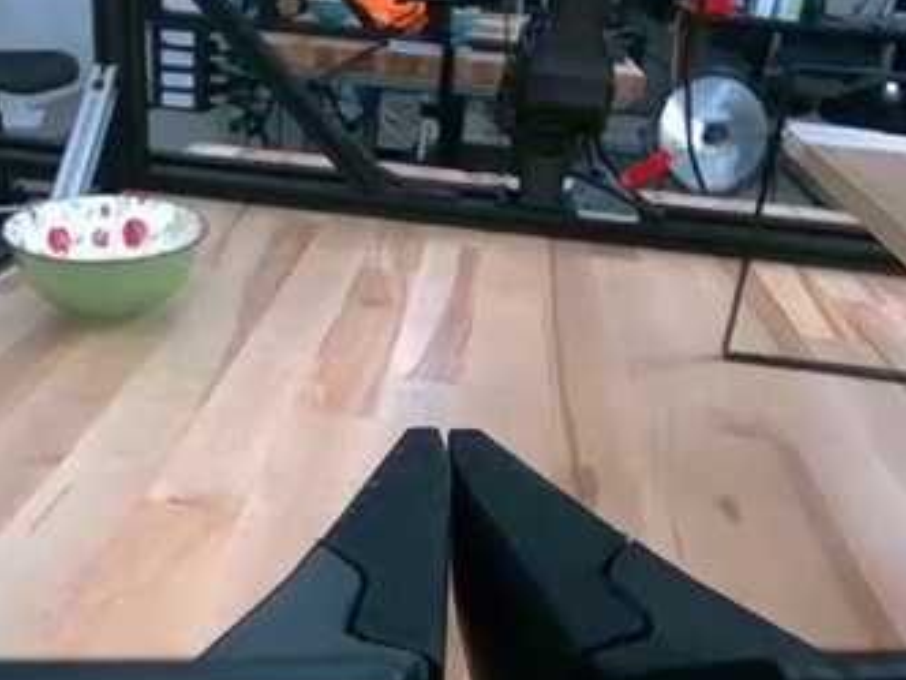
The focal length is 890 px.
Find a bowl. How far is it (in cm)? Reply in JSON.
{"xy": [91, 260], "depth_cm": 49.4}
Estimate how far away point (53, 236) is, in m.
0.561
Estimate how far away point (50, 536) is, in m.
0.359
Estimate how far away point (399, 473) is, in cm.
9.1
